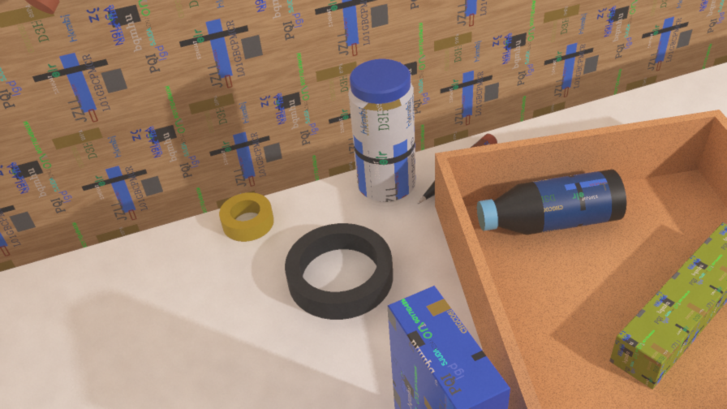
### Compute the depth of the spot at pixel (412, 96) in camera coordinates. Use cm. No need to be exact. Format: JSON
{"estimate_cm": 73}

### What is the depth value of the spot at pixel (144, 260), in cm? No need to be exact. Format: JSON
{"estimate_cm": 76}

### Which of these is closer to the viewer: the bottle near (557, 204) or the spot at pixel (406, 325)? Format: JSON
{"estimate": "spot at pixel (406, 325)"}

